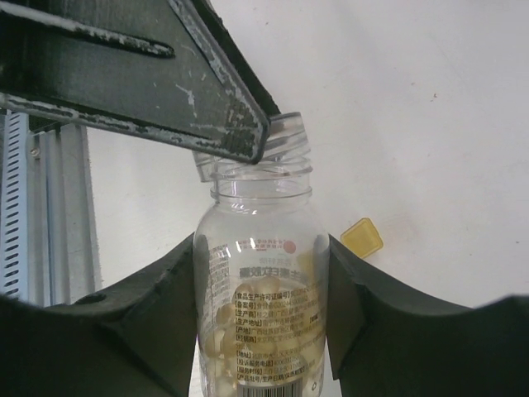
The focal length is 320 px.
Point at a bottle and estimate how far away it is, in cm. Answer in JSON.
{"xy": [261, 241], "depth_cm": 10.6}
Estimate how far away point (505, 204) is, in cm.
29.9
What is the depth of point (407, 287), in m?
0.08
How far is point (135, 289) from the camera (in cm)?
8.2
